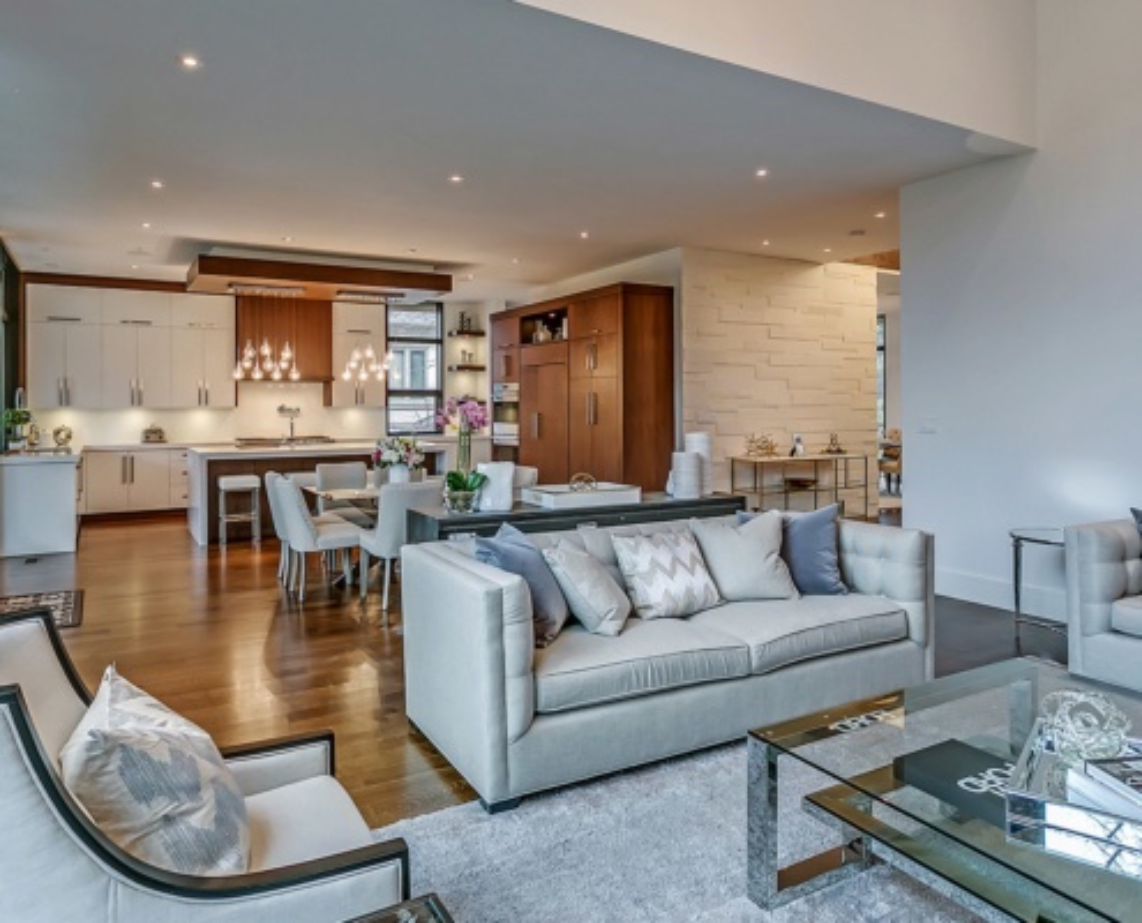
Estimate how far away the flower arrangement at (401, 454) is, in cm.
606.4
